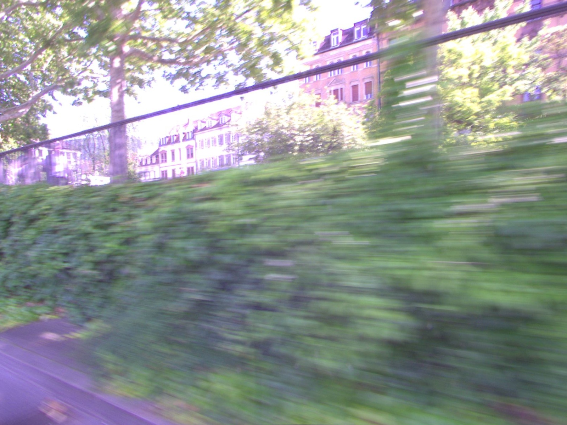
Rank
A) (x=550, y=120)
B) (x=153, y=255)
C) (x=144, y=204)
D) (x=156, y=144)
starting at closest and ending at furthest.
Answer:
(x=550, y=120)
(x=153, y=255)
(x=144, y=204)
(x=156, y=144)

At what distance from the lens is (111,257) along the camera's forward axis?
13.2 ft

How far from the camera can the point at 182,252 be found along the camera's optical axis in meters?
3.10

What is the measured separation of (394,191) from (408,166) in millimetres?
196

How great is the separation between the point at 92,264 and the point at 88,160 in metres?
1.96

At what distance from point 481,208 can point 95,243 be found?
398cm

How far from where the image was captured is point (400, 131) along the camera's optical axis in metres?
2.67

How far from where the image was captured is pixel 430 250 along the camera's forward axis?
6.75ft

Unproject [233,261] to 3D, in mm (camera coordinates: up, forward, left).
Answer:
(-377, 2797, 395)

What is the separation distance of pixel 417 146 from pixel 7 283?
6664 mm

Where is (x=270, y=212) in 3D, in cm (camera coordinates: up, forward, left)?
(0, 264, 9)

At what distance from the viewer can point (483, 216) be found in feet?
6.72

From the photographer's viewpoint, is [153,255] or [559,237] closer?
[559,237]

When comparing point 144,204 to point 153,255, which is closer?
point 153,255

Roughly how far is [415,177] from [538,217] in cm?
71

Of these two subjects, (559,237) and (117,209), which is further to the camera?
(117,209)

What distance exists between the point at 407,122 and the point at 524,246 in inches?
47.5

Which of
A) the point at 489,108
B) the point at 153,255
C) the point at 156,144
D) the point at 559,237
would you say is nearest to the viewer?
the point at 559,237

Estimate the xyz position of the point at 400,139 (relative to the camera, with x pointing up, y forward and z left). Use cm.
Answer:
(54, 266, -91)

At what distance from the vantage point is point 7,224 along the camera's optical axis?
6056 millimetres

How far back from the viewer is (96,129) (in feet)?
17.0

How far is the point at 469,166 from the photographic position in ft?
7.35

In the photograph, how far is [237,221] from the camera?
276 cm
